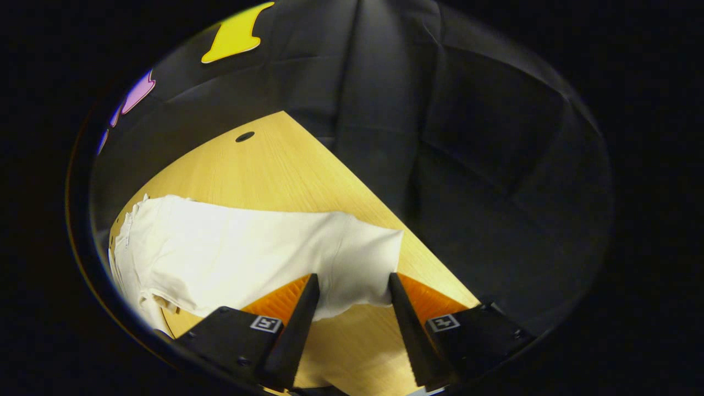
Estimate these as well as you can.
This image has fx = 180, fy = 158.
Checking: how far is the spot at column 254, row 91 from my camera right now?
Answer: Roughly 0.374 m.
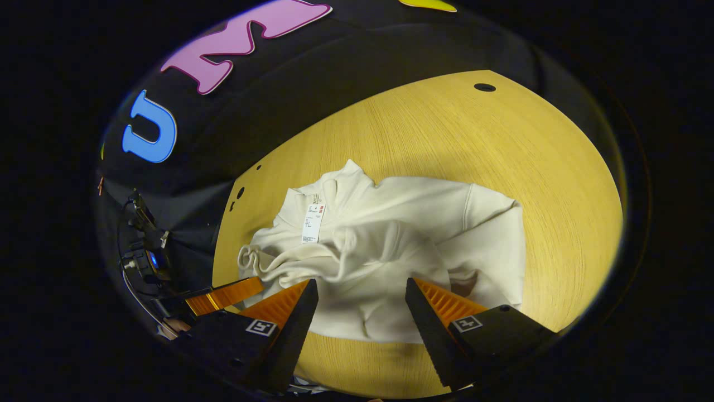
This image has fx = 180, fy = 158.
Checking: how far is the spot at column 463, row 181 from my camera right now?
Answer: Roughly 0.205 m.
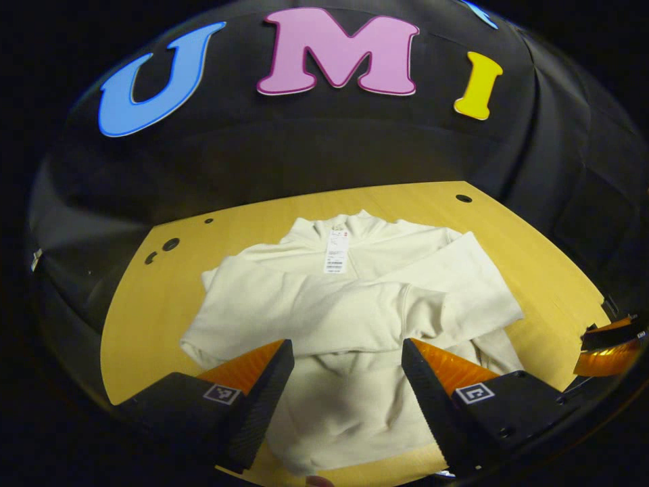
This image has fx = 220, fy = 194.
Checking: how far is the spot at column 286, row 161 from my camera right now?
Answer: Roughly 0.484 m.
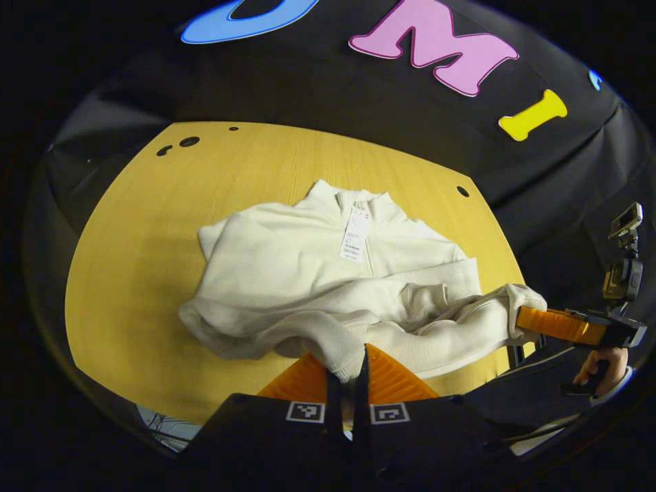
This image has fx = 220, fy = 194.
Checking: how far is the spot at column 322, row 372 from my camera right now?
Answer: Roughly 0.092 m.
